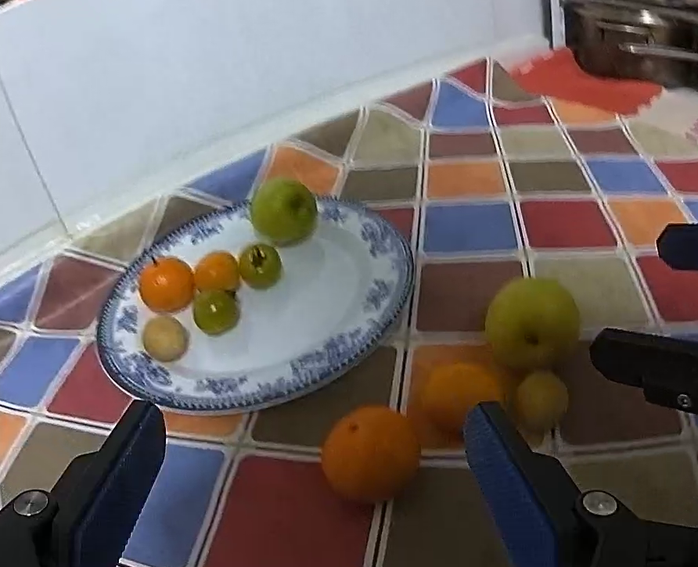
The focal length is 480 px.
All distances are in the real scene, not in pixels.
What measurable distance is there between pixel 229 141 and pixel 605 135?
0.384m

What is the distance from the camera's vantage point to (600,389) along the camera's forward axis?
0.713ft

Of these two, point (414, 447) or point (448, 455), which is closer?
point (414, 447)

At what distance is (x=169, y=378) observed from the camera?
10.09 inches

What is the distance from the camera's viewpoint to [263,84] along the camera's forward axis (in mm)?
417

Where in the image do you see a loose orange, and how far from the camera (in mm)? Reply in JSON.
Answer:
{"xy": [372, 462], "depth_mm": 179}

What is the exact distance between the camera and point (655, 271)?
0.276 m

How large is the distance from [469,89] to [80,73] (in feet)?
1.389

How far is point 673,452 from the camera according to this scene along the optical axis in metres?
0.180

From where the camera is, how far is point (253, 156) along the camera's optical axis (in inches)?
16.33

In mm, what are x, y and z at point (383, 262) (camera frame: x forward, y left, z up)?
(313, -23, 14)

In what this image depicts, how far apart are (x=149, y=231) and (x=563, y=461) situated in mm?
342

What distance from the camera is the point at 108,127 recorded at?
1.129 ft

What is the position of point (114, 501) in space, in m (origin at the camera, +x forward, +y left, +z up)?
(0.077, 0.044, -0.042)

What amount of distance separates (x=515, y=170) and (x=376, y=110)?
6.10 inches

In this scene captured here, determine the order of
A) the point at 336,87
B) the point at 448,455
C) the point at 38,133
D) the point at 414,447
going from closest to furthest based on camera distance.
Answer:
the point at 414,447 < the point at 448,455 < the point at 38,133 < the point at 336,87

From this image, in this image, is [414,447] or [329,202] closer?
[414,447]

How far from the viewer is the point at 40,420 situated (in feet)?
0.834
